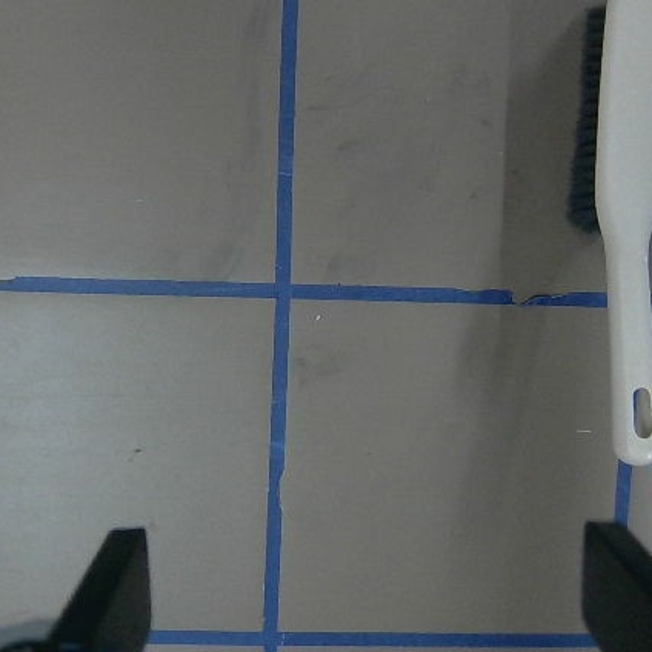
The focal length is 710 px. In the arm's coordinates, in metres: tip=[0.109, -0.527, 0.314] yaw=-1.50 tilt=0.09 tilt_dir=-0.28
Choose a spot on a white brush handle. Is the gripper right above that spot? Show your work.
White brush handle: pixel (638, 13)
Where the gripper would land: (315, 365)
Gap right in the picture ≈ 0.190 m
Gap up in the picture ≈ 0.210 m
Picture right, in the arm's axes = (cos(yaw), sin(yaw)) = (cos(-1.50), sin(-1.50)) = (0.071, -0.997)
Picture up, in the arm's axes = (-sin(yaw), cos(yaw)) = (0.997, 0.071)
Move = gap right × picture right + gap up × picture up = 0.190 × (0.071, -0.997) + 0.210 × (0.997, 0.071) = (0.223, -0.175) m
Goal = tip + move = (0.109, -0.527) + (0.223, -0.175) = (0.332, -0.702) m
Distance to move = √(0.223² + (-0.175)²) = 0.283 m
Lined up (within 0.02 m)? 0.283 ≥ 0.02, so no
